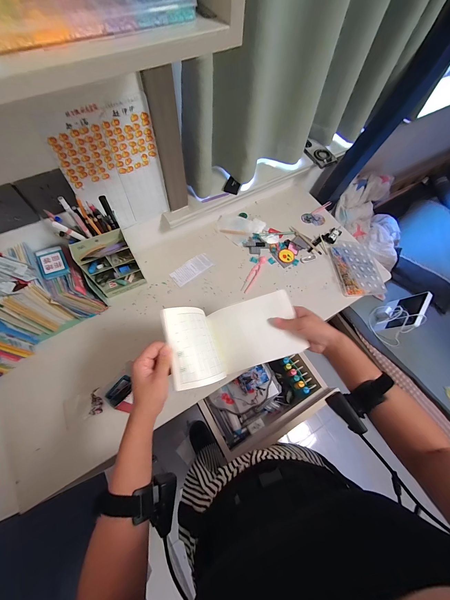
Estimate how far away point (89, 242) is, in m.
0.57
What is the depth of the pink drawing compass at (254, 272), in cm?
77.2
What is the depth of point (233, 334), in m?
0.39
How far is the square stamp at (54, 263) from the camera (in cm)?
58.9
